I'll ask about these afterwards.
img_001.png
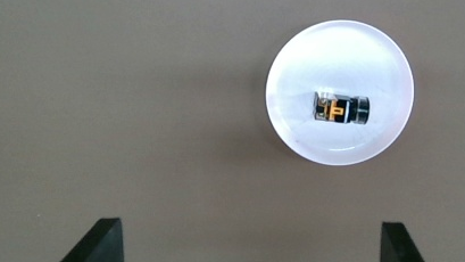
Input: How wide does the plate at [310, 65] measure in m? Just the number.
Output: 0.186
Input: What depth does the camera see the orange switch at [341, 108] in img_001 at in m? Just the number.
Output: 0.536
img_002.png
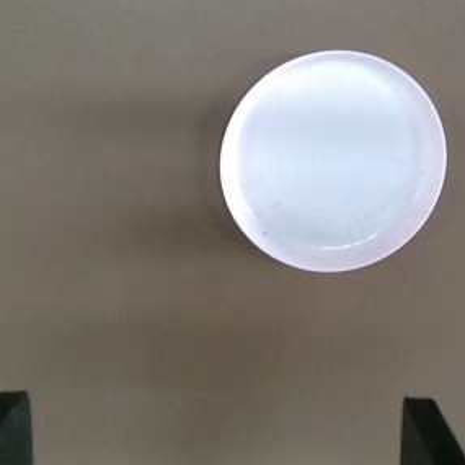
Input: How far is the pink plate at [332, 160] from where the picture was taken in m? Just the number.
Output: 0.530
